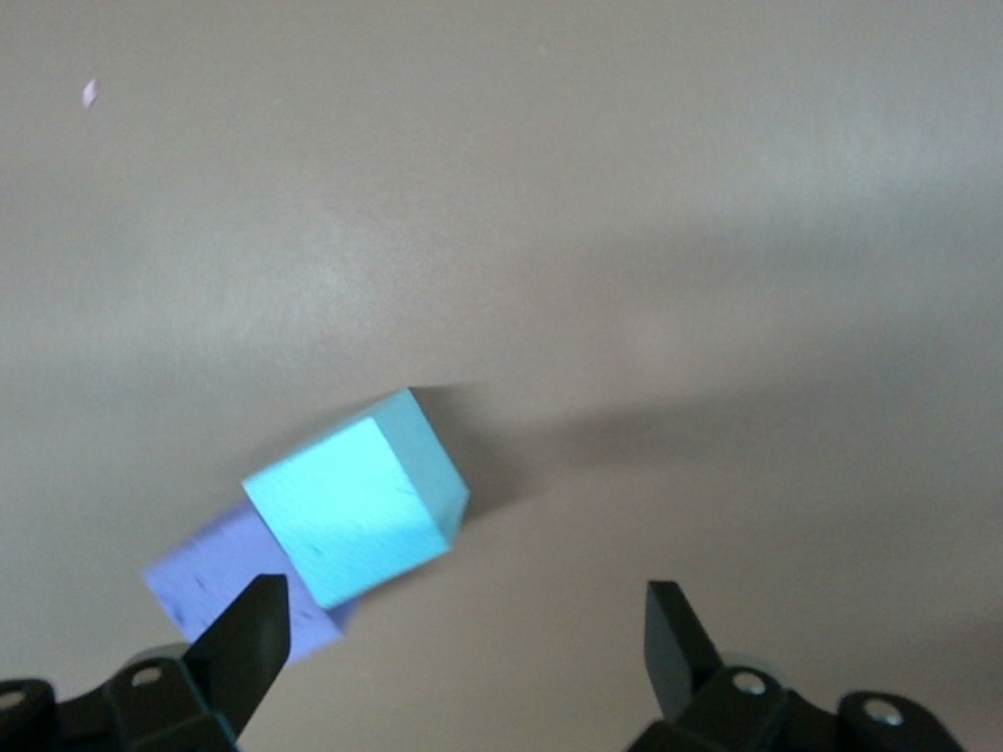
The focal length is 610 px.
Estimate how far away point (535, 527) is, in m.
0.293
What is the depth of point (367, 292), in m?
0.277
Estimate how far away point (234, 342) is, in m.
0.284
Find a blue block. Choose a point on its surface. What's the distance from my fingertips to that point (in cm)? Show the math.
Where the fingertips would meet: at (468, 612), depth ≈ 16.4 cm
Blue block: at (364, 505), depth ≈ 23.0 cm
Forward = object depth - fingertip depth = 23.0 - 16.4 = 6.6 cm
Right of the fingertips ≈ -4.4 cm
Down from the fingertips ≈ -1.6 cm
Distance = √(forward² + right² + down²) = √(6.6² + (-4.4)² + (-1.6)²) = 8.1 cm
